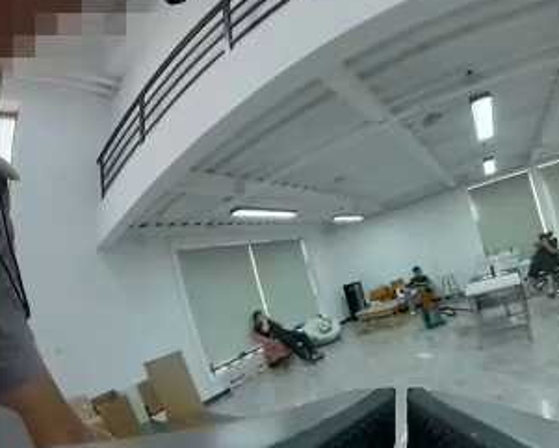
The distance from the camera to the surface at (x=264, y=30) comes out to 1.67 m.
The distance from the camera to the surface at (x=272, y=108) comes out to 2.37 m.
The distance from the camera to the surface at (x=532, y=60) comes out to 1.63 m.
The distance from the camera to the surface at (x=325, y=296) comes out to 5.42 m.
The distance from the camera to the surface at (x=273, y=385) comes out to 4.05 m.
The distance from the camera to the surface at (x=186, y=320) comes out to 4.51 m.
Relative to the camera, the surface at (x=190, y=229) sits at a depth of 5.07 m.
